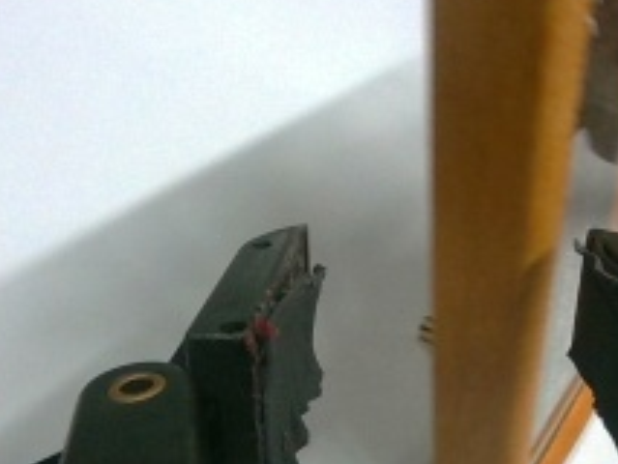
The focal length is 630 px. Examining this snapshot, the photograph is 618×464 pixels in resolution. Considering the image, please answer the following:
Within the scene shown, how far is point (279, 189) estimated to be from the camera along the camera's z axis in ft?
0.789

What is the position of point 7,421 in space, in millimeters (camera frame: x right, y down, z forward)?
(-76, 49, 170)

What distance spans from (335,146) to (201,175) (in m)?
0.058

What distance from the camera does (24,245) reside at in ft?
0.663

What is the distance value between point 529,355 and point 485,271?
2.3 cm

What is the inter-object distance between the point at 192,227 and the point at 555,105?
15.3 cm

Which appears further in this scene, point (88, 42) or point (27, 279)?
point (88, 42)

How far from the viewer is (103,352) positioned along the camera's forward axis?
0.186 m

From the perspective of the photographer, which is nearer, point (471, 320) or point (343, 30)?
point (471, 320)

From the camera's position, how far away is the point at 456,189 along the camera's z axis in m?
0.102

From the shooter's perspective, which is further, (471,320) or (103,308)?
(103,308)

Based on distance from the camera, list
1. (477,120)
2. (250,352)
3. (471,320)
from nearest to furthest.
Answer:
(250,352), (477,120), (471,320)

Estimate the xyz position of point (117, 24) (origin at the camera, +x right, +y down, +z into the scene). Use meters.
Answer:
(-0.077, -0.085, 0.274)

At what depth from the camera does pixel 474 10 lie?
85 millimetres

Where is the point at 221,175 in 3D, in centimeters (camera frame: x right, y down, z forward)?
(-3.1, -2.0, 23.8)

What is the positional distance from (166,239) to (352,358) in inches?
2.86

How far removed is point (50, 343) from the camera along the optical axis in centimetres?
18.5

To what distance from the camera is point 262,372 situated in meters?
0.074

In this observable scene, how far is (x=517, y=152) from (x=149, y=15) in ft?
0.750

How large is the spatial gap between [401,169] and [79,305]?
13.6 cm

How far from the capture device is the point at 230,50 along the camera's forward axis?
283mm

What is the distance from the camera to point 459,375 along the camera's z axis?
0.127 meters

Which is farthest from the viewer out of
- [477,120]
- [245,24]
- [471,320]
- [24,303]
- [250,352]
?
[245,24]
